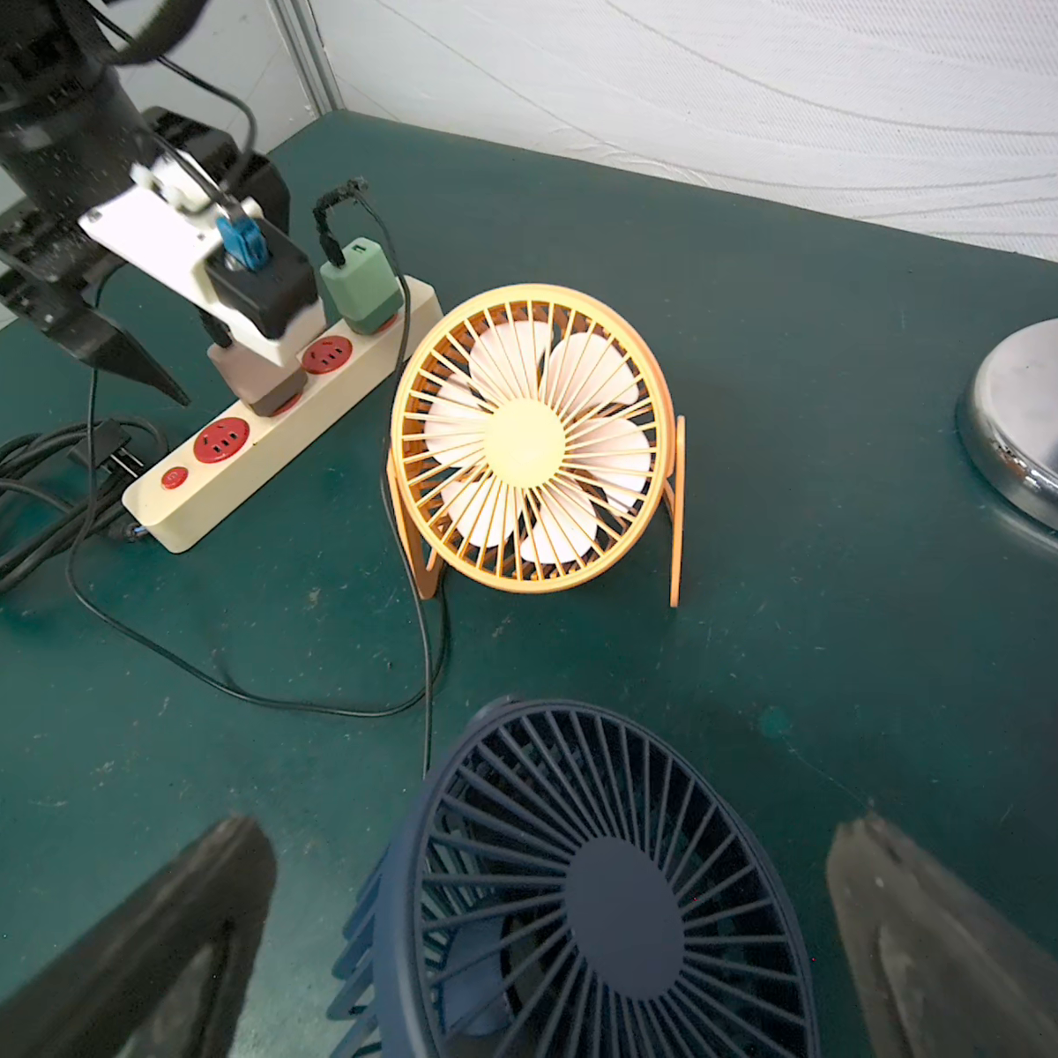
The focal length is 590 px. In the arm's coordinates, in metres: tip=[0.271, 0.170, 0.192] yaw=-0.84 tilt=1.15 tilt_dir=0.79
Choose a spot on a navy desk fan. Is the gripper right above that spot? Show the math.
Navy desk fan: pixel (617, 897)
Where the gripper would land: (572, 926)
Error right in the picture ≈ 0.012 m
Error up in the picture ≈ 0.008 m
Picture right, in the arm's axes = (cos(yaw), sin(yaw)) = (cos(-0.84), sin(-0.84)) = (0.667, -0.745)
Picture up, in the arm's axes = (-sin(yaw), cos(yaw)) = (0.745, 0.667)
Move = error right × picture right + error up × picture up = 0.012 × (0.667, -0.745) + 0.008 × (0.745, 0.667) = (0.014, -0.004) m
Goal = tip + move = (0.271, 0.170) + (0.014, -0.004) = (0.285, 0.166) m
Distance to move = √(0.014² + (-0.004)²) = 0.015 m
Lined up (within 0.02 m)? 0.015 < 0.02, so yes
